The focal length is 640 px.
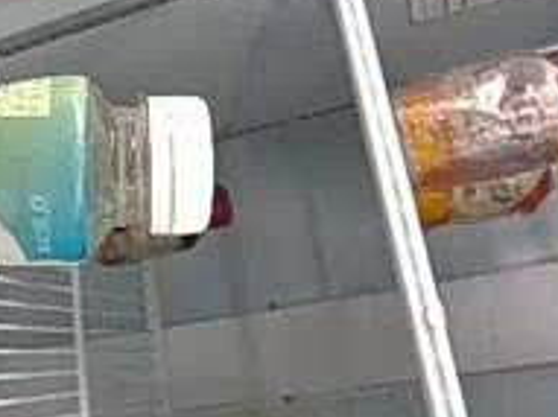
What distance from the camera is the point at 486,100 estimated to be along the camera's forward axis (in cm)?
36.6

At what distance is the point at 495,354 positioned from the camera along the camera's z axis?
0.606m

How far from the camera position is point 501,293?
0.614 m

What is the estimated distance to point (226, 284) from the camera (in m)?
0.696

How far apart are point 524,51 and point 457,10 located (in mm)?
135

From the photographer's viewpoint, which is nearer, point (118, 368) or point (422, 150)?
point (422, 150)

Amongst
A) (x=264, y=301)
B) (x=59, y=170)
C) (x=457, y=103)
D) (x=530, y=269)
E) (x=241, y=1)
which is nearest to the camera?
(x=59, y=170)

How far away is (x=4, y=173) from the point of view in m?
0.153

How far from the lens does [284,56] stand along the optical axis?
535mm

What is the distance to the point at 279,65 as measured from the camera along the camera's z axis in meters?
0.549

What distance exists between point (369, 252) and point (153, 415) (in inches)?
10.98

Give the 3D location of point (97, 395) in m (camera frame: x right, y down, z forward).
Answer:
(-0.186, 0.192, 0.644)

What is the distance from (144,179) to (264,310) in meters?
0.522

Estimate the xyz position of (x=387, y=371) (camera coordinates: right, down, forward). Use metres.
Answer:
(0.098, 0.153, 0.627)

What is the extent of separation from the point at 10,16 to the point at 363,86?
246 mm

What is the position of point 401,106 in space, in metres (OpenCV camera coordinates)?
(0.070, -0.060, 0.378)

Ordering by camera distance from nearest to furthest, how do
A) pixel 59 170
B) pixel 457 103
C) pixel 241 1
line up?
pixel 59 170 → pixel 457 103 → pixel 241 1

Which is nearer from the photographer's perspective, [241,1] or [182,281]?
[241,1]

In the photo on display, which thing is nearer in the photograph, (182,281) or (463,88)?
(463,88)

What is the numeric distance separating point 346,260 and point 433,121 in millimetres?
318

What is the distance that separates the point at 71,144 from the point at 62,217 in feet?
0.063

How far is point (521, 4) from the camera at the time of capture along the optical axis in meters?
0.523

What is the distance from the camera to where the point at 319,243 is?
2.230ft
